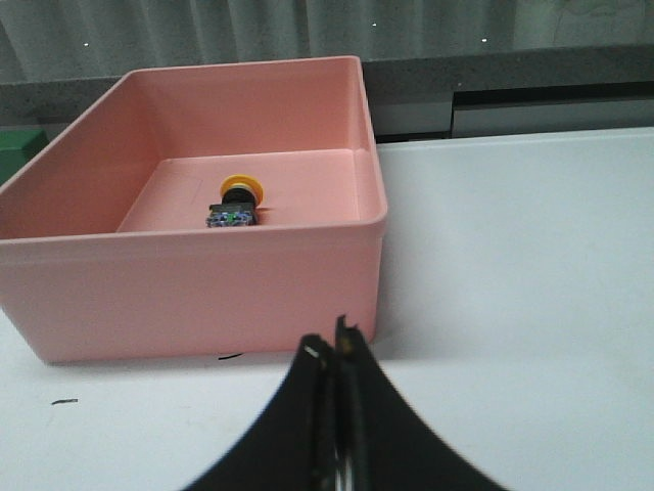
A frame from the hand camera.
The left/right displacement of the pink bin at [205, 281] relative to the tool tip is 7.1 cm to the left.
The remaining forward travel before the fingers are even with the pink bin at [205, 281] is 15.9 cm.
Measured from the camera, the button at [236, 201] is 43.3 cm away.
For alignment with the button at [236, 201], the direction of travel is left.
